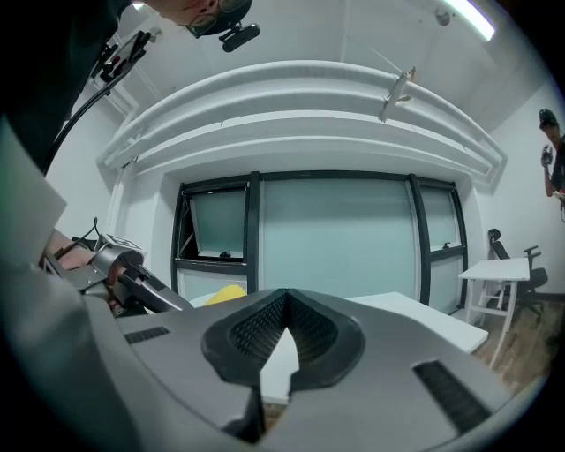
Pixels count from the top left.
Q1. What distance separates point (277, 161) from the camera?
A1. 38.7 inches

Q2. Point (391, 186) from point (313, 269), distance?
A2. 42.6 inches

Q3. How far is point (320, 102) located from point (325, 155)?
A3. 14.3 inches

